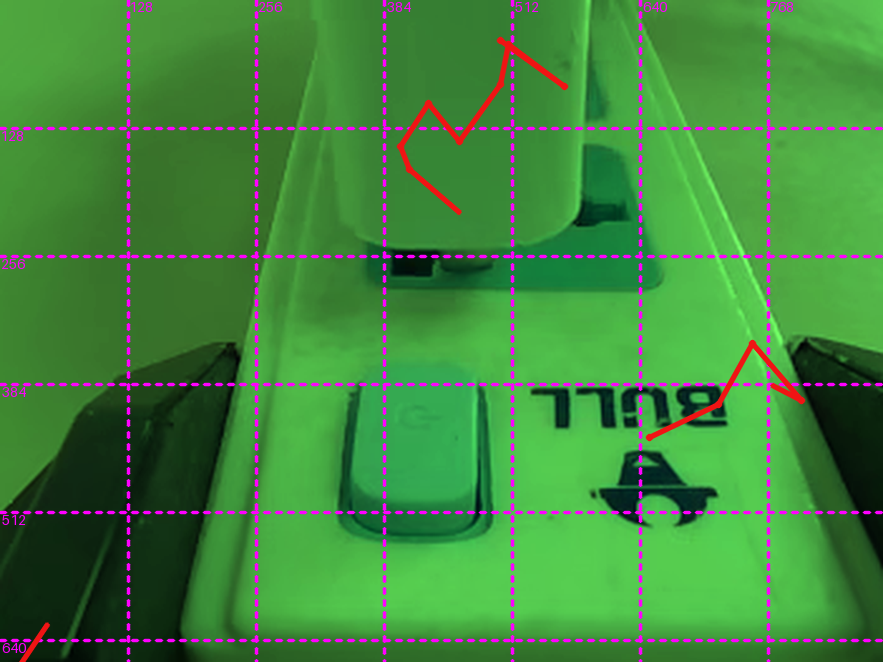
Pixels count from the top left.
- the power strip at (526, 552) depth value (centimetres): 8.0
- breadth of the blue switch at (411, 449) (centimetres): 1.2
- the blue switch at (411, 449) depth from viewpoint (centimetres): 8.5
